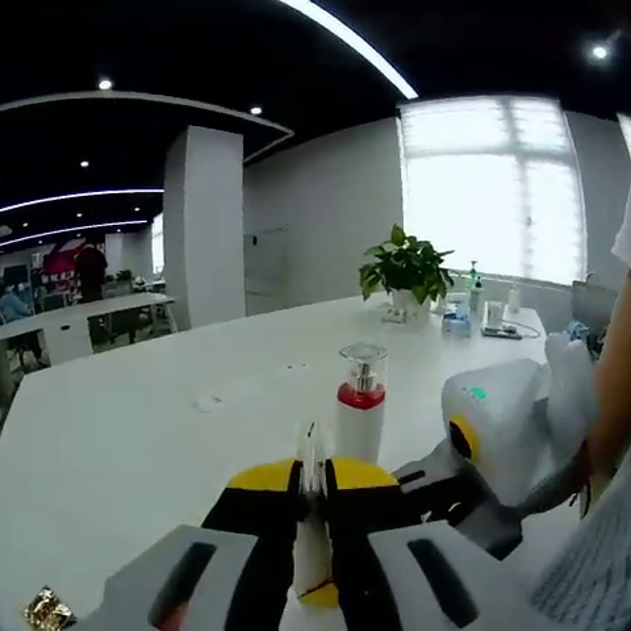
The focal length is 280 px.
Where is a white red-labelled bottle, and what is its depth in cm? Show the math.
Position in the image: (360, 420)
Edges: (338, 401), (384, 404)
Size in the image = sqrt((384 - 338)^2 + (404 - 401)^2) = 46 px
Physical size: about 4.2 cm
Distance = focal length * physical size / size in the image = 280 * 4.2 / 46 = 25.6 cm
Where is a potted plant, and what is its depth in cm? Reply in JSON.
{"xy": [406, 268], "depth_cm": 98.1}
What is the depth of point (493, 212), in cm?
173.5
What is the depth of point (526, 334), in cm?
81.4
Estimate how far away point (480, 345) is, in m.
0.733
